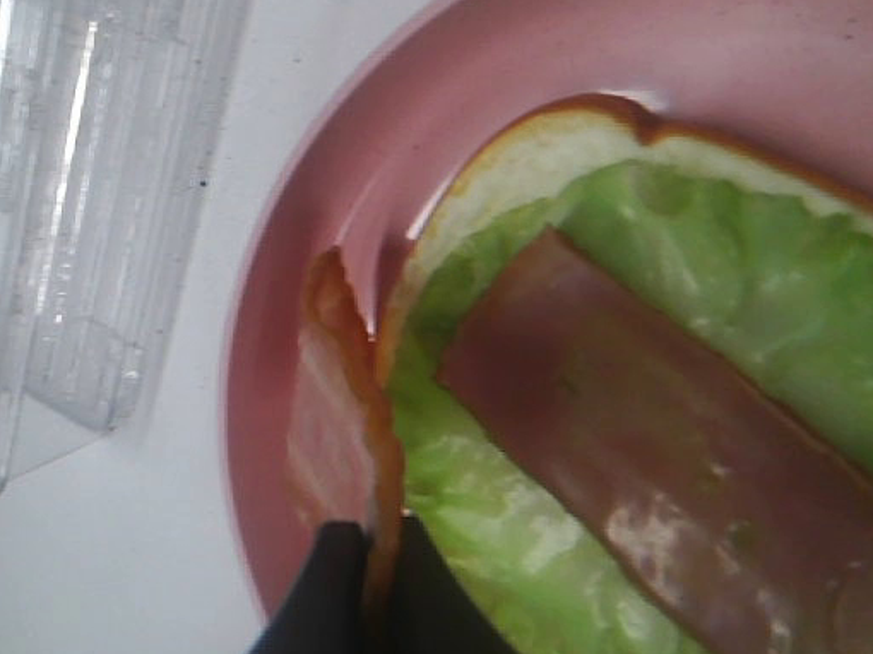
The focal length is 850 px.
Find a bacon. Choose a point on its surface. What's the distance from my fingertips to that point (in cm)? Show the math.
Where the fingertips would meet: pixel (354, 580), depth ~ 12.0 cm
Bacon: pixel (740, 523), depth ~ 15.6 cm
Ahead = object depth - fingertip depth = 15.6 - 12.0 = 3.6 cm
Right of the fingertips ~ 7.0 cm
Down from the fingertips ~ -0.2 cm
Distance = sqrt(ahead**2 + right**2 + down**2) = sqrt(3.6**2 + 7.0**2 + (-0.2)**2) = 7.9 cm
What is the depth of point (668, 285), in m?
0.161
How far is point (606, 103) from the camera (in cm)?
17.7
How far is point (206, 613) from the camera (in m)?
0.269
